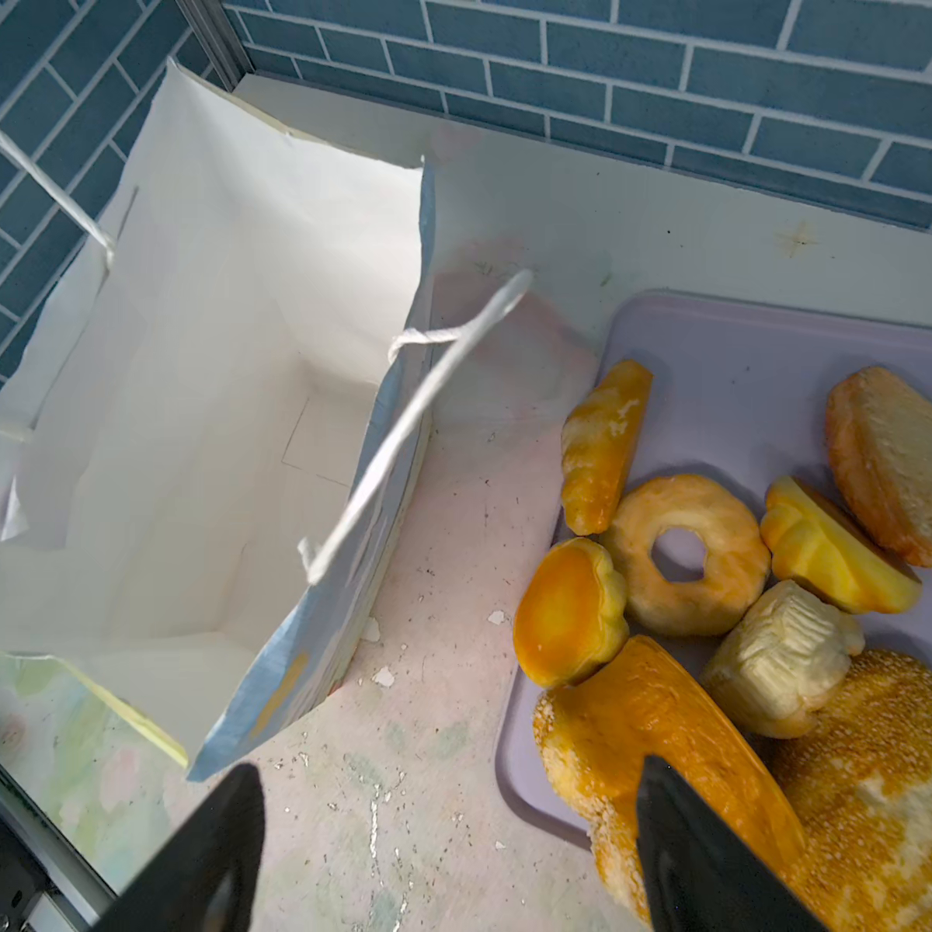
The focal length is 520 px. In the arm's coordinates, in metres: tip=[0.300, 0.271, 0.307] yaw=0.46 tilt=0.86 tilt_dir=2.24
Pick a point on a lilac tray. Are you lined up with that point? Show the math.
Lilac tray: pixel (746, 363)
Where the gripper would land, going straight down: (534, 726)
Gap right in the picture ~ 0.178 m
Gap up in the picture ~ 0.241 m
Picture right, in the arm's axes = (cos(yaw), sin(yaw)) = (cos(0.46), sin(0.46)) = (0.896, 0.444)
Picture up, in the arm's axes = (-sin(yaw), cos(yaw)) = (-0.444, 0.896)
Move = gap right * picture right + gap up * picture up = 0.178 * (0.896, 0.444) + 0.241 * (-0.444, 0.896) = (0.052, 0.295) m
Target = tip + move = (0.300, 0.271) + (0.052, 0.295) = (0.352, 0.566) m
Distance to move = sqrt(0.052**2 + 0.295**2) = 0.300 m
Lined up (within 0.02 m)? 0.300 >= 0.02, so no
